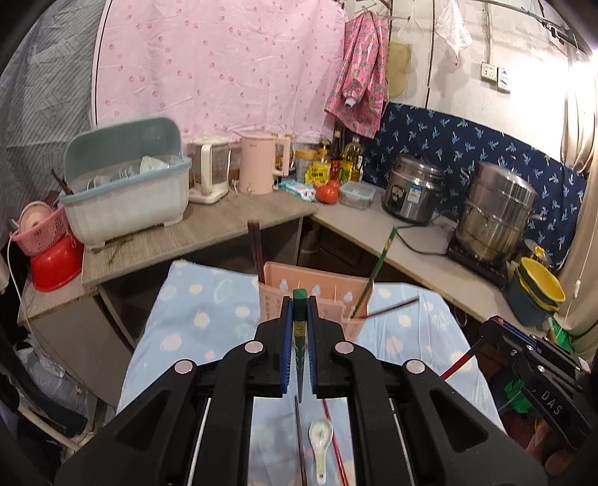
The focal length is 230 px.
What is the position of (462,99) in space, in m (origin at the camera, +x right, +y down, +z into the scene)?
(0.839, -0.740, 0.785)

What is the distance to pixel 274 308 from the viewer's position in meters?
0.37

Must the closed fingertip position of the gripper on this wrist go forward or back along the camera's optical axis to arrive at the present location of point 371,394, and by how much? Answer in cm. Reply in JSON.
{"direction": "back", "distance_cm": 8.0}

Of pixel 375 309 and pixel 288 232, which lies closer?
pixel 375 309

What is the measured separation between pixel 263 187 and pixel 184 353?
683mm

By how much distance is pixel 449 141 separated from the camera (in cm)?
85.1

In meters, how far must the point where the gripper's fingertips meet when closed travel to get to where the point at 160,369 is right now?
0.36

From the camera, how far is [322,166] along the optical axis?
1.00 m

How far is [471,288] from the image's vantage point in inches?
22.53

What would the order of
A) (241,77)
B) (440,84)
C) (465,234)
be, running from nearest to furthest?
(465,234) → (241,77) → (440,84)

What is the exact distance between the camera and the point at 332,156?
1.14 meters

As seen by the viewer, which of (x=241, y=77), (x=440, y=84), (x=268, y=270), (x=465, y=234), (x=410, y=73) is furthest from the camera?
(x=410, y=73)

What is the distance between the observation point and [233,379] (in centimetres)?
5.7

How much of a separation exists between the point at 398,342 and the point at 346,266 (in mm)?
552

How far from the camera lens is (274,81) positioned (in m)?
0.84

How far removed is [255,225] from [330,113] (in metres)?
0.98

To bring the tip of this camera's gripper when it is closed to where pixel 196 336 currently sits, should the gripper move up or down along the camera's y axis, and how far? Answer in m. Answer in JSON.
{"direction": "down", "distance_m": 0.146}

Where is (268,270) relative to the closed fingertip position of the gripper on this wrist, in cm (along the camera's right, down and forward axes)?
(-5.4, 1.3, 26.6)

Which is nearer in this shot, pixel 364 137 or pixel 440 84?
pixel 440 84

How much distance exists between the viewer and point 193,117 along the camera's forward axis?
689mm

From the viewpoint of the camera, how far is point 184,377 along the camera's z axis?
54 millimetres

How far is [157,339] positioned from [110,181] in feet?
1.83

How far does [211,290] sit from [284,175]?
56.2cm

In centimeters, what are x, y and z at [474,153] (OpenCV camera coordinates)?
(81.1, -41.5, 77.3)

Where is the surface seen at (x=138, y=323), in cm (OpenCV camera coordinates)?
(-60.5, 30.2, 66.9)

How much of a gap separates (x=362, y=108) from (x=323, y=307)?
1.14m

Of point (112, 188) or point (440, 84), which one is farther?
point (440, 84)
